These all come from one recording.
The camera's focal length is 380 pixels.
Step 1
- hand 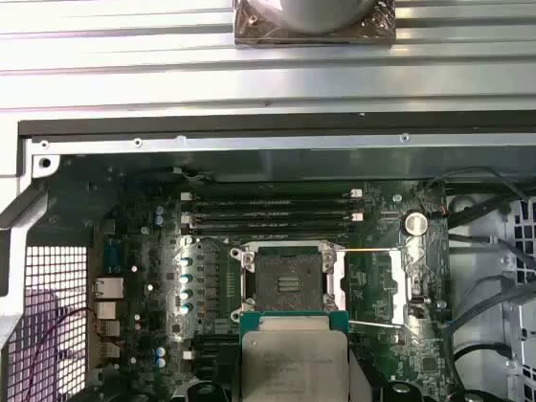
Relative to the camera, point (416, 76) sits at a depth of 37.7 cm.
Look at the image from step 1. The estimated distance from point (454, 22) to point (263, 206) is 26.8 cm.
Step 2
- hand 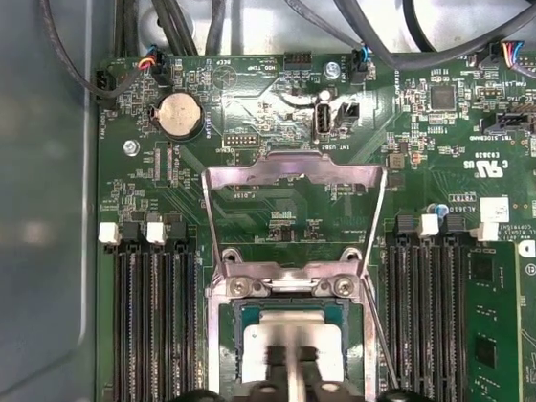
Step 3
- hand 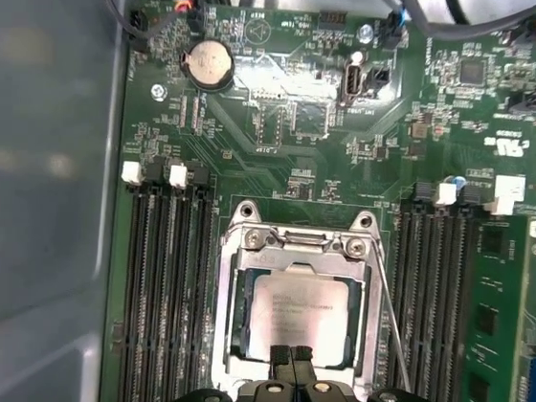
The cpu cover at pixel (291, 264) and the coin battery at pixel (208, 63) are 9.9 cm apart.
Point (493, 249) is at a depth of 15.8 cm.
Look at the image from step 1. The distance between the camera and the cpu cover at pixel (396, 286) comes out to 32.5 cm.
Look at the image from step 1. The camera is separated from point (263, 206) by 34.1 cm.
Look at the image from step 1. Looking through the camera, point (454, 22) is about 38.2 cm away.
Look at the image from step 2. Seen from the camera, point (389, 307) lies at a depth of 16.9 cm.
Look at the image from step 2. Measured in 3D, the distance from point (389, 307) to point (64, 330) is 13.9 cm.
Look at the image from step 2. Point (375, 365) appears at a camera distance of 16.7 cm.
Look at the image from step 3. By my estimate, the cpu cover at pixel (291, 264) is 17.0 cm from the camera.
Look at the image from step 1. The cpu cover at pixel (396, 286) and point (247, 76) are 24.5 cm apart.
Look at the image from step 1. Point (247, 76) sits 38.3 cm from the camera.
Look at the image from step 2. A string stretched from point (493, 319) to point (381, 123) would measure 9.6 cm.
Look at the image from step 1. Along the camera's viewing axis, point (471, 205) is 35.2 cm out.
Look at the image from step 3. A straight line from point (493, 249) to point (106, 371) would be 18.3 cm long.
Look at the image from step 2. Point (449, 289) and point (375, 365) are 4.8 cm apart.
